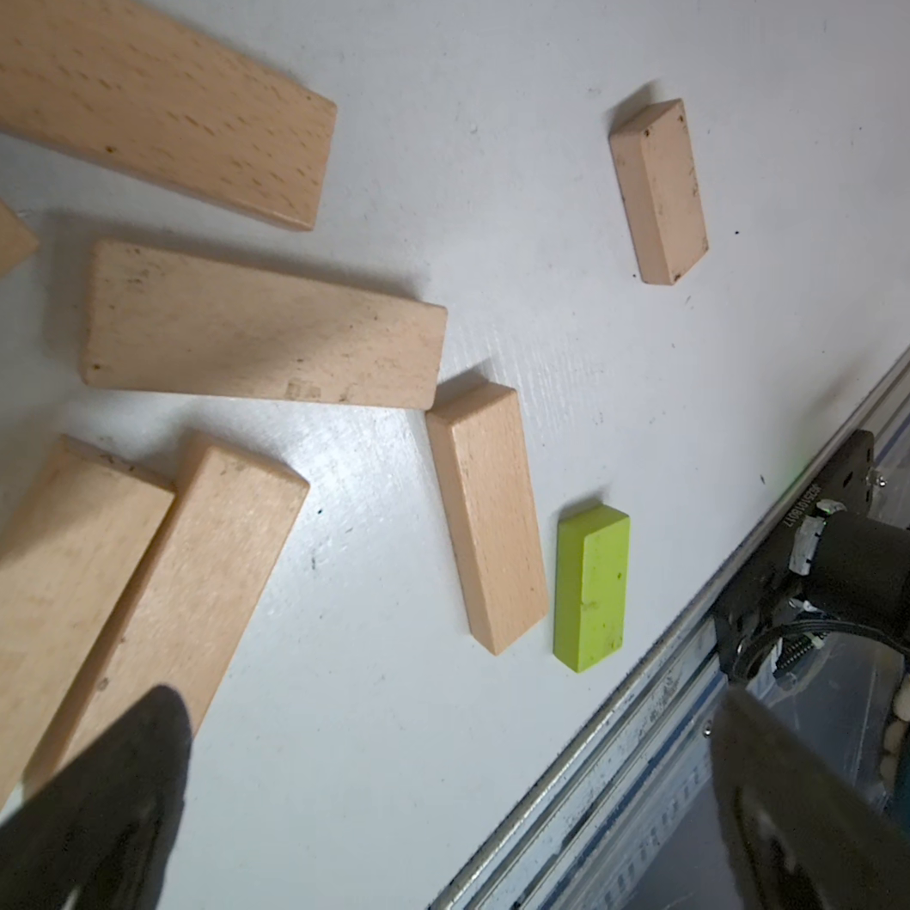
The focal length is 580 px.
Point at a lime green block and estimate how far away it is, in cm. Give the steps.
Position in the image: (594, 535)
Edges: (588, 667), (595, 508)
Apparent size = √((595 - 588)² + (667 - 508)²) = 159 px
Actual size ≈ 6.3 cm
Distance from the camera = focal length × actual size / apparent size = 580 × 6.3 / 159 = 23.0 cm
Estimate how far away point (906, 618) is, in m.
0.313
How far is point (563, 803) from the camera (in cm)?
27.1
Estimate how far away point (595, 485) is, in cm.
24.5
